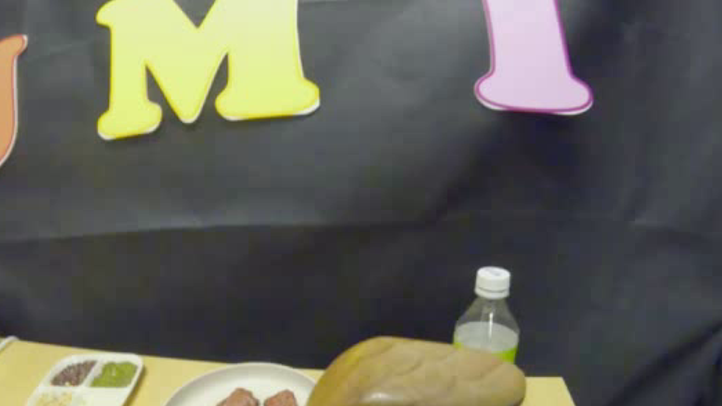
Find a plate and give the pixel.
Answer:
(205,399)

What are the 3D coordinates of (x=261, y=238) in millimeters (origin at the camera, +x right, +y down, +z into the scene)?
(-140, 54, 616)

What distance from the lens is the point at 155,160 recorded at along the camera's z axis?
2.023ft

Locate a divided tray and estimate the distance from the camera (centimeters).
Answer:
(86, 390), 45.4 centimeters

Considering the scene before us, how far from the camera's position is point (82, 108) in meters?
0.604

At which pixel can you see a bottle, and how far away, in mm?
(489, 330), 350 mm

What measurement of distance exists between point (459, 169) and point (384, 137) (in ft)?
0.356

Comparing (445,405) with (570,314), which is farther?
(570,314)

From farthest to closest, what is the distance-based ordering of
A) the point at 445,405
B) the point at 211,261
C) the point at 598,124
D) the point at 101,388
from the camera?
the point at 211,261
the point at 598,124
the point at 101,388
the point at 445,405

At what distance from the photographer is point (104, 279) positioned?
0.642 m

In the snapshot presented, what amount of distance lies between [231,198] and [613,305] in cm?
60.2

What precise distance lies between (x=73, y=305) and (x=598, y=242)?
2.879 ft

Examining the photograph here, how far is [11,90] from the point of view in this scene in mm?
578

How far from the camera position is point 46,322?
2.168ft

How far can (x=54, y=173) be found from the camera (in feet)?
2.020

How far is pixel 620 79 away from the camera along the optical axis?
0.552 metres

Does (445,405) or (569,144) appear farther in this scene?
(569,144)

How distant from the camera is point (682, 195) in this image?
1.811 ft

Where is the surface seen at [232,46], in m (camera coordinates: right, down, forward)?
(-0.174, -0.273, 0.596)

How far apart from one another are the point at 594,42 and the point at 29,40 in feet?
2.913
